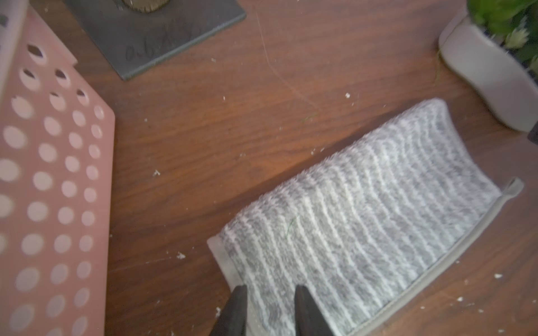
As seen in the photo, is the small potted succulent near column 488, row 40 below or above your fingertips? above
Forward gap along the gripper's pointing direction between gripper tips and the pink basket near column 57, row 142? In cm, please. 4.0cm
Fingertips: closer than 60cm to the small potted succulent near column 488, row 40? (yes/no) yes
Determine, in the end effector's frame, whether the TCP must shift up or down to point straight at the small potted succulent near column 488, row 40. up
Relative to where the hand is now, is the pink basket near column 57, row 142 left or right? left
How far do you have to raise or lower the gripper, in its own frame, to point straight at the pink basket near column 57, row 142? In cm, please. up 5.6cm
